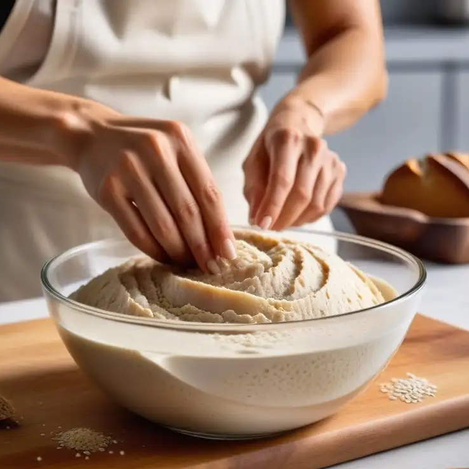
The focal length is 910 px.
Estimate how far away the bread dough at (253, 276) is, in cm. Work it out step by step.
Edges: (75, 292), (393, 294)
Physical size ≈ 26.7 cm
Size in the image = √((393 - 75)² + (294 - 292)²) = 318 px
Depth = focal length × physical size / size in the image = 910 × 26.7 / 318 = 76.4 cm
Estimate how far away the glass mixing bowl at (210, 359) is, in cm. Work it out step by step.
Edges: (41, 282), (425, 282)
Physical size ≈ 28.6 cm
Size in the image = 425 - 41 = 384 px
Depth = focal length × physical size / size in the image = 910 × 28.6 / 384 = 67.8 cm
